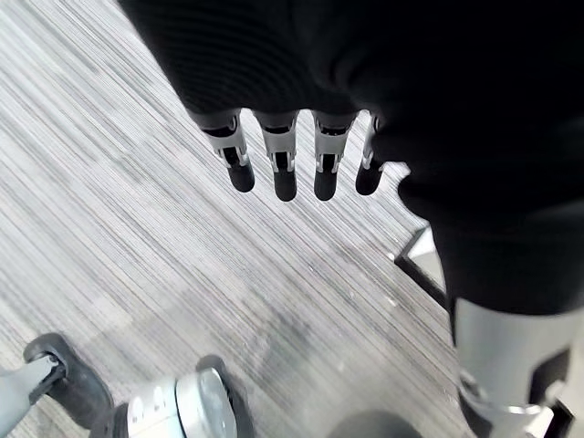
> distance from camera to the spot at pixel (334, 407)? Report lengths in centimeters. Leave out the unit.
52.0
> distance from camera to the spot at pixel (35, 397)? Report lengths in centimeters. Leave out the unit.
37.0
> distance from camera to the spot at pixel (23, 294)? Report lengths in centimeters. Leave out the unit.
49.2
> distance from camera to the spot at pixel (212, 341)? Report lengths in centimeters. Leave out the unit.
51.3
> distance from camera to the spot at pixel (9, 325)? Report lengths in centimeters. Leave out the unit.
47.9
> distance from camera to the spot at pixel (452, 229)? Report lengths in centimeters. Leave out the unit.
6.5
